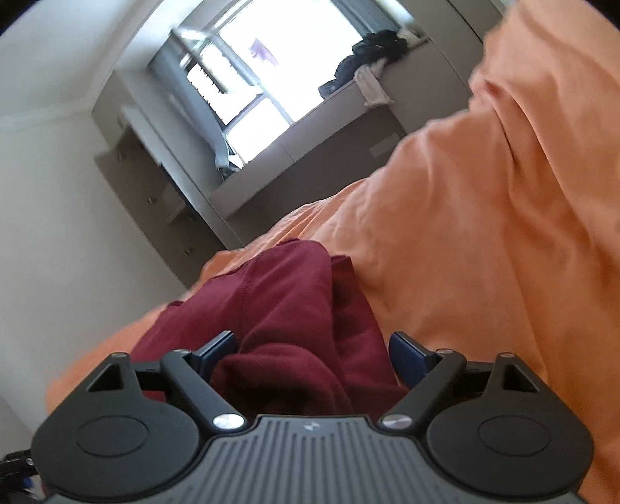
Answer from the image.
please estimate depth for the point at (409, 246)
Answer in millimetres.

187

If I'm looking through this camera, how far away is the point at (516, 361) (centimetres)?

7.0

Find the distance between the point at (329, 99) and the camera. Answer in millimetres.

1424

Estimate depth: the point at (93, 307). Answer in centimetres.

141.6

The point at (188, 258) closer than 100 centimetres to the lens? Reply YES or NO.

NO

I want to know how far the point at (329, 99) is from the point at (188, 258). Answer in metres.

1.591

